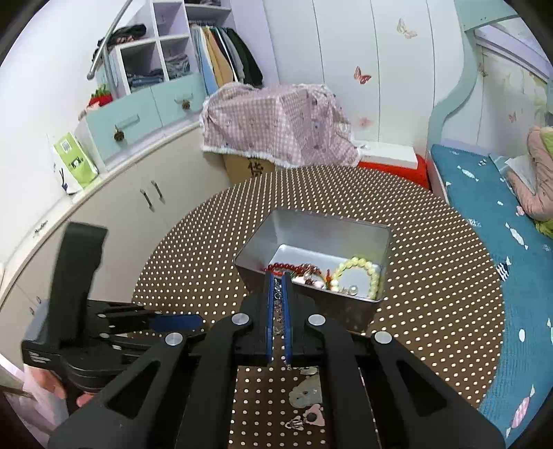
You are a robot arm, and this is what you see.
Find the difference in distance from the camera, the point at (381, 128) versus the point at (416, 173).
by 22.7 centimetres
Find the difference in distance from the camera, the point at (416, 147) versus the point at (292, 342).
by 116.8 centimetres
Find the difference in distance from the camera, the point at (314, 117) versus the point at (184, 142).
by 15.8 centimetres
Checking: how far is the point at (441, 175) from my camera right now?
It's roughly 89.6 centimetres from the lens.
